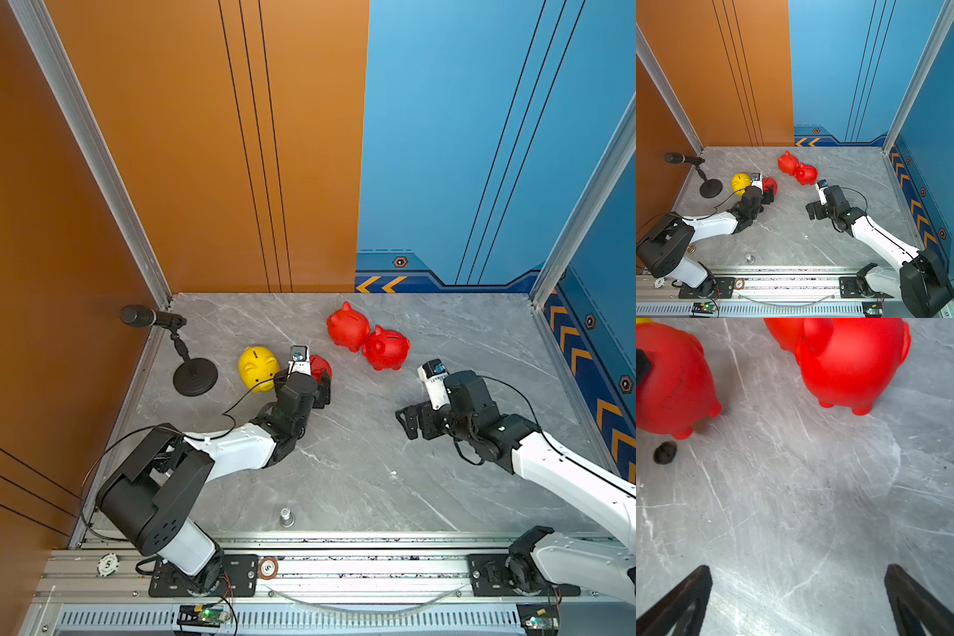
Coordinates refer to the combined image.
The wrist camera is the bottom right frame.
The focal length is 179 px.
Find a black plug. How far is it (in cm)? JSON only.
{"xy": [666, 453], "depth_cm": 28.0}
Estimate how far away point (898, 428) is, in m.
0.23
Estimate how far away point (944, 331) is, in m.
0.26
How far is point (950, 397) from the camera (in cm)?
22.8
